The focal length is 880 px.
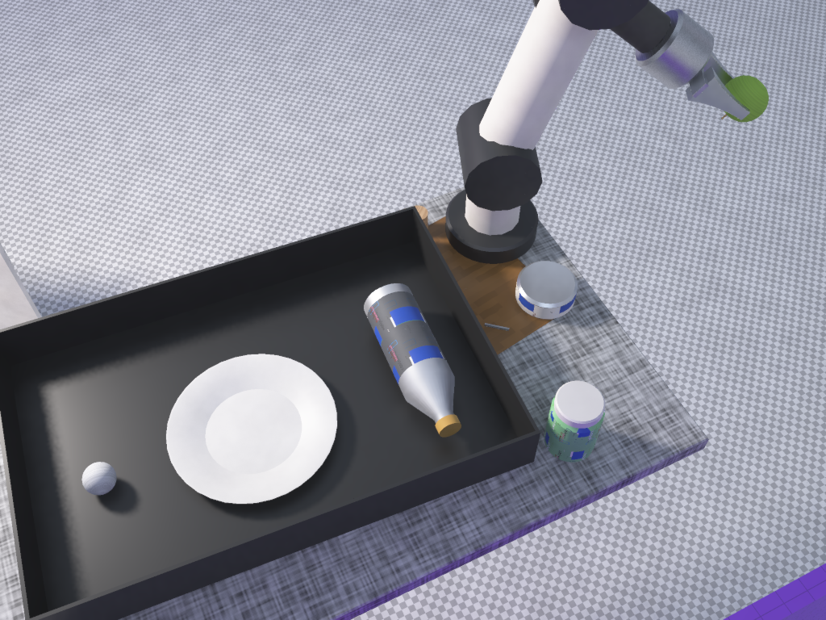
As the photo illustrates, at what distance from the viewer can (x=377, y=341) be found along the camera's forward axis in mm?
1223

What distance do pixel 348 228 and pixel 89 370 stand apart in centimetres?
40.2

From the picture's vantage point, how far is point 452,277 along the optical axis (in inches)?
47.14

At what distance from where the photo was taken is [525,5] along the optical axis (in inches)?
124.75

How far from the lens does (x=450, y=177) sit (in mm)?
2652

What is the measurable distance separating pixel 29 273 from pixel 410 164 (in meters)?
1.133

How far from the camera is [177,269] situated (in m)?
2.442

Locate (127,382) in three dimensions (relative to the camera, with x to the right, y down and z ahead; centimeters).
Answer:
(-38.2, 9.7, 118.4)

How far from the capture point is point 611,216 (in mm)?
2553

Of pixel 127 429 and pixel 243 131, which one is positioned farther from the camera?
pixel 243 131

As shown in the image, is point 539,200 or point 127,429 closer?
point 127,429

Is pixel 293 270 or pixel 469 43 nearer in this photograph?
pixel 293 270

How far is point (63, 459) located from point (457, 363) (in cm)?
52.2

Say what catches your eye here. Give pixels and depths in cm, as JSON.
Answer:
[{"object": "can", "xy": [546, 290], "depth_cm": 123.4}, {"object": "plate", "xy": [252, 429], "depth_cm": 113.6}]

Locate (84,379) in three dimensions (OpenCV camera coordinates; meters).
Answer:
(-0.442, 0.094, 1.187)

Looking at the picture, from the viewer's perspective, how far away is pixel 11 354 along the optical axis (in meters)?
1.185

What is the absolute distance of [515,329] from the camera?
123.7 centimetres

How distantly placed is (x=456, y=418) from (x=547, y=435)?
11.6 centimetres
